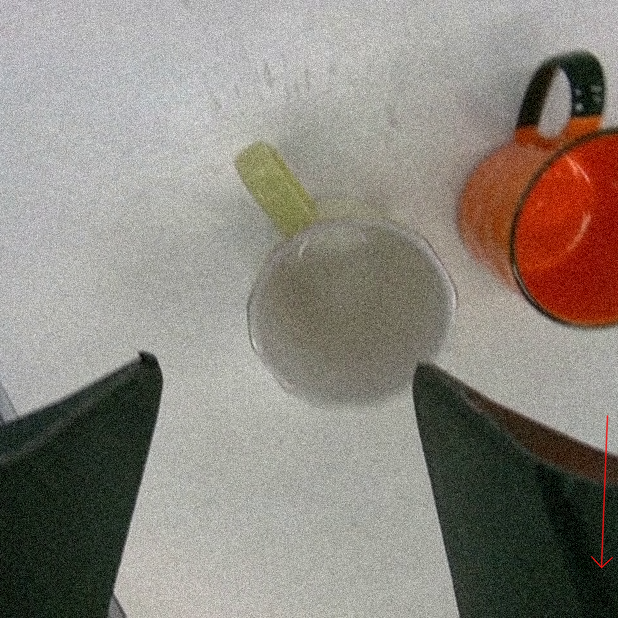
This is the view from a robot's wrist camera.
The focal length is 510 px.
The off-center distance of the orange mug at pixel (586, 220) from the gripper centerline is 0.170 m right.
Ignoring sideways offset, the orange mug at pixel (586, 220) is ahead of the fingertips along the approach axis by 0.150 m.
